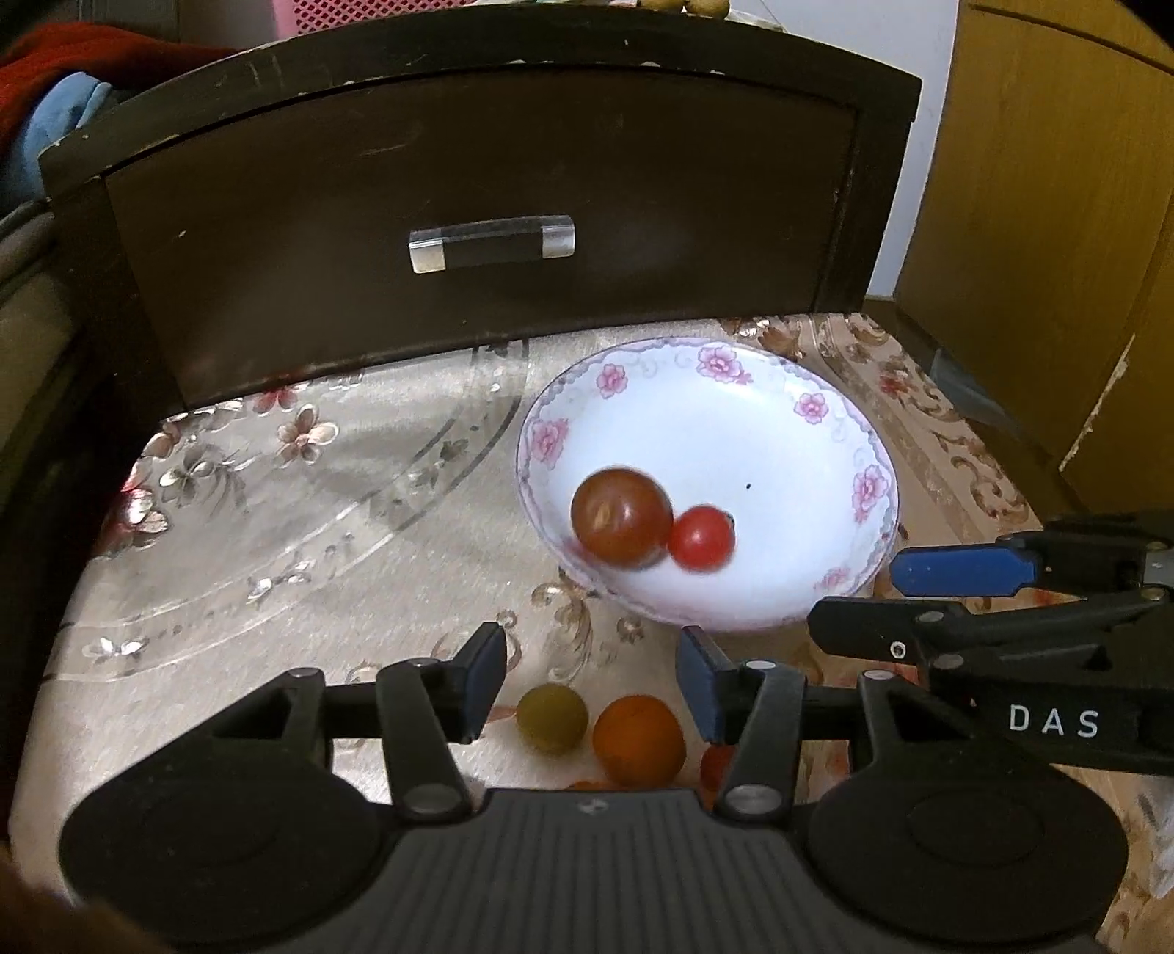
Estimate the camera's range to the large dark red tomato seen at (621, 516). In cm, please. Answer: The camera is 22cm from the large dark red tomato seen at (621, 516).
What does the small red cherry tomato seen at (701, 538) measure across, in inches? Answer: Somewhere near 1in.
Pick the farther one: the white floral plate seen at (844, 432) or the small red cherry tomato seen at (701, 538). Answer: I'd go with the white floral plate.
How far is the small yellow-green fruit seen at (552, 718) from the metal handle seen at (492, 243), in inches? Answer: Close to 9in.
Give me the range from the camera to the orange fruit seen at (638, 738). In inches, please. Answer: About 7in from the camera.
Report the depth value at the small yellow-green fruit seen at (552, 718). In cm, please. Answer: Its depth is about 18cm.
